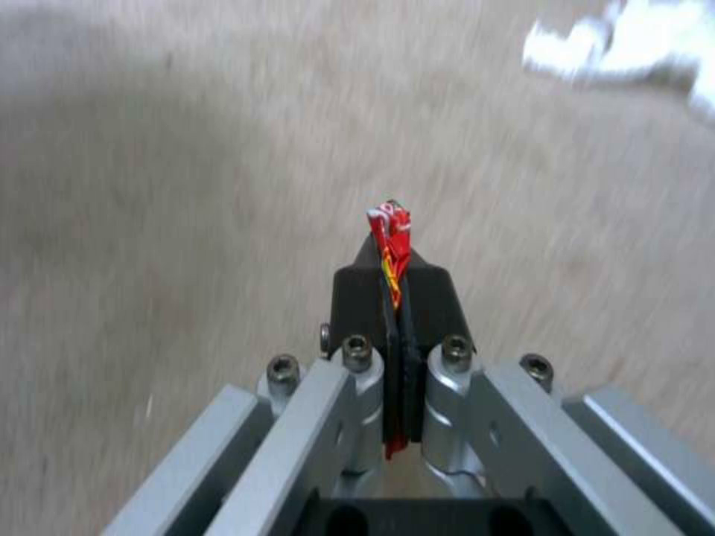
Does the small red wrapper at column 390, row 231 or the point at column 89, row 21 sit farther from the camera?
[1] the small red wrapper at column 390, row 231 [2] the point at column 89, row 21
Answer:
[2] the point at column 89, row 21
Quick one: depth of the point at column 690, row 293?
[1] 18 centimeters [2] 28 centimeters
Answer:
[1] 18 centimeters
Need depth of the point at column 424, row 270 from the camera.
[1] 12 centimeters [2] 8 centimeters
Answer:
[1] 12 centimeters
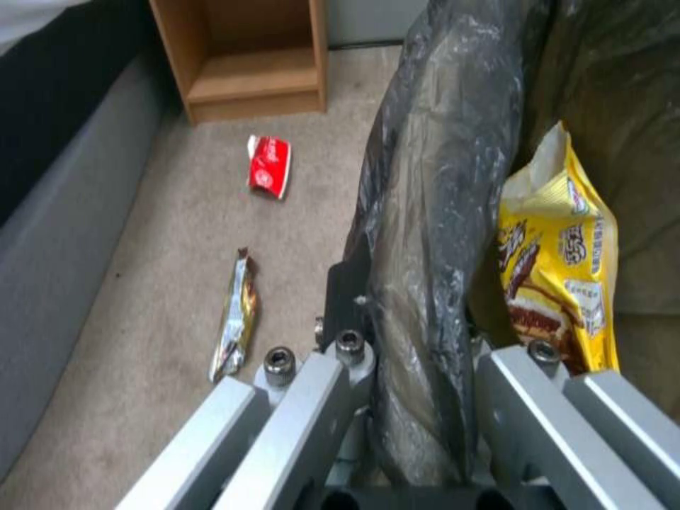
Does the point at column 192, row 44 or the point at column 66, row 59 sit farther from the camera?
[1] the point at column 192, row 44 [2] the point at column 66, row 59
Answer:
[1] the point at column 192, row 44
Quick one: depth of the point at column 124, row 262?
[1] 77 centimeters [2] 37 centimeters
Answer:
[1] 77 centimeters
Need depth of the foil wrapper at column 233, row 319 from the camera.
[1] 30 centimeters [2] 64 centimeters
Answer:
[2] 64 centimeters
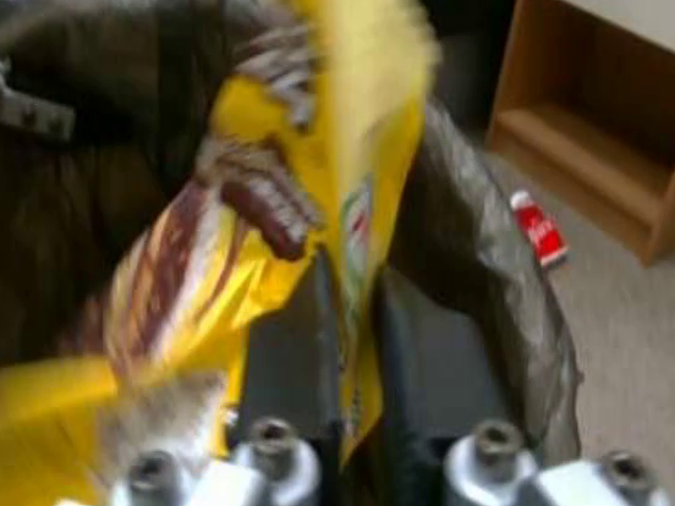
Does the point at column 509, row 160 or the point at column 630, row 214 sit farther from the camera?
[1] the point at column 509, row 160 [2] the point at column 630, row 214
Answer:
[1] the point at column 509, row 160
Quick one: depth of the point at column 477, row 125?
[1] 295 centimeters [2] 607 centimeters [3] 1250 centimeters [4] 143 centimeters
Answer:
[4] 143 centimeters
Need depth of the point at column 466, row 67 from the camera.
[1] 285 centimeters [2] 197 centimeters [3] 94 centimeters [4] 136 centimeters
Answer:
[4] 136 centimeters
